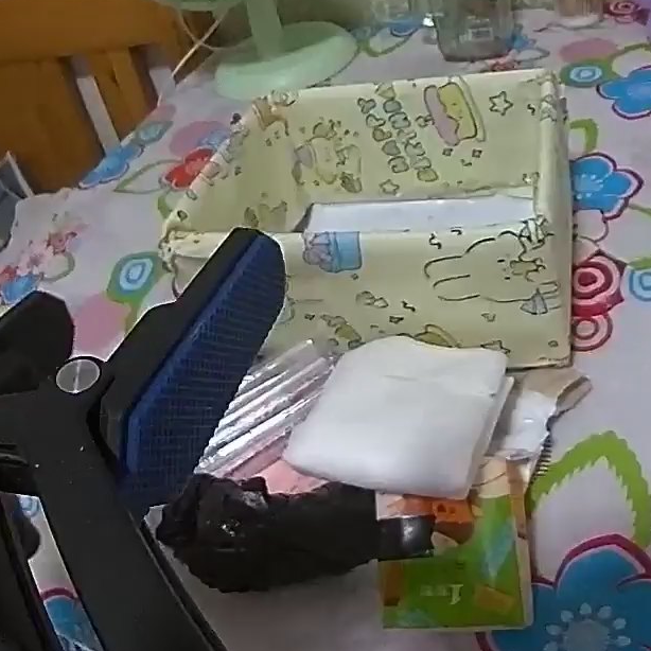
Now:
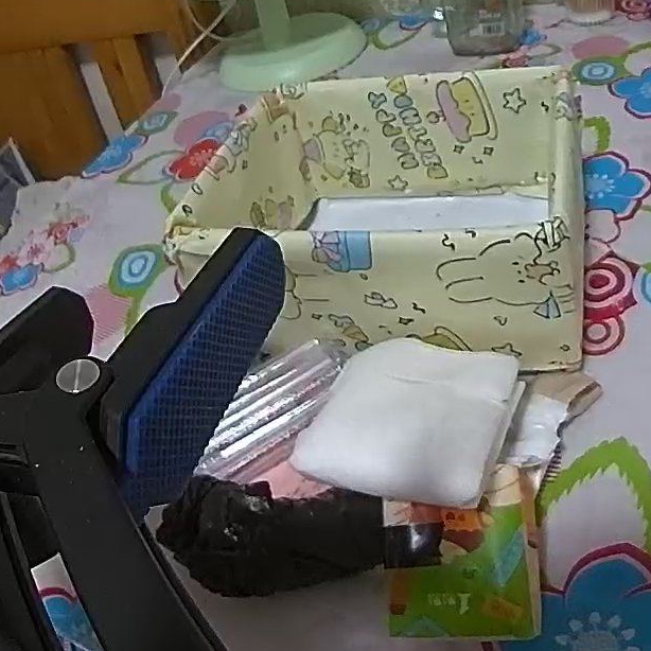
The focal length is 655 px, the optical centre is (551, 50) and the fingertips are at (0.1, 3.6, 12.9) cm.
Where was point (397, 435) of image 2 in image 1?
[389, 431]
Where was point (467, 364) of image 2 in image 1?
[456, 360]
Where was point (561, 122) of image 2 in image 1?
[546, 123]
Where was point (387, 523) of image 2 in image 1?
[380, 516]
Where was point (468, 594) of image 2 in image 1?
[459, 584]
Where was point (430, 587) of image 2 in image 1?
[423, 579]
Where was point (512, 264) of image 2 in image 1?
[498, 262]
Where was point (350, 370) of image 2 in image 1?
[343, 368]
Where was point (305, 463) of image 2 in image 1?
[300, 460]
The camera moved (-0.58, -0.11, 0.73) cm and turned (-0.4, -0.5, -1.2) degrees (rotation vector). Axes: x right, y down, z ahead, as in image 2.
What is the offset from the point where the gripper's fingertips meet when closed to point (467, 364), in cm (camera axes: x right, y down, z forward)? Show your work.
Match in image 1: (456, 360)
Lens distortion: large, but it mostly cancels out here
With the camera's turn undone = (456, 360) rotated by (0.4, 0.5, 1.2) degrees = (456, 352)
Disparity in y = 352 - 364 = -12 px
Pixels from centre = 352 - 50 = 302 px
Depth = (focal length × move down - pixels from centre × move ahead) / disparity = (655 × (-0.11) - 302 × 0.73) / (-12) = (-72.05 - 220.46) / (-12) = -292.51 / (-12) = 24.4 cm
Right of the camera ≈ -3.5 cm
Down from the camera ≈ 12.9 cm
From the fingertips = (right, down, depth) - fingertips = (-3.5, 12.9, 24.4) - (0.1, 3.6, 12.9) = (-3.6, 9.3, 11.5) cm
If I closed now, would that point be between the fingertips? no
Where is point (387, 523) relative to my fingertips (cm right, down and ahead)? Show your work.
Match in image 1: (380, 516)
Lens distortion: too large to triangulate
Estimated depth ≈ 18.7 cm
Right of the camera ≈ -6.0 cm
Down from the camera ≈ 17.2 cm
From the fingertips = (right, down, depth) - fingertips = (-6.0, 17.2, 18.7) - (0.1, 3.6, 12.9) = (-6.1, 13.6, 5.8) cm
If I closed now, would that point be between the fingertips? no
